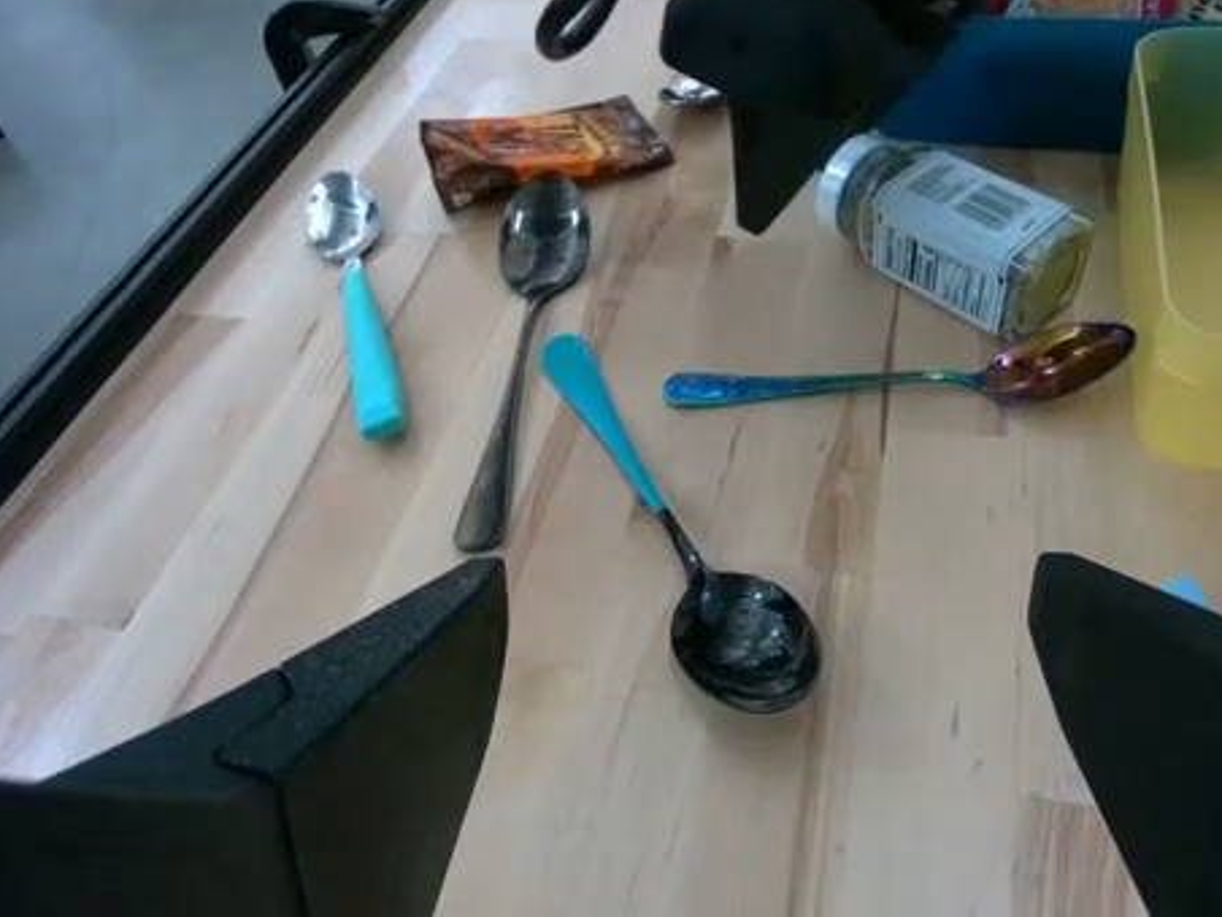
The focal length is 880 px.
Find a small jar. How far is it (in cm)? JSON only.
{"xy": [958, 231], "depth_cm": 33.7}
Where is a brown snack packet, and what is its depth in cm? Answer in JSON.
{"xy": [590, 142], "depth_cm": 46.9}
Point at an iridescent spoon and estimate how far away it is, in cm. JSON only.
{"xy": [1058, 361], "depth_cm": 31.7}
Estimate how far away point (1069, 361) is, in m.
0.315
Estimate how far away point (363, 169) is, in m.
0.502
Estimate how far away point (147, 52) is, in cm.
292.9
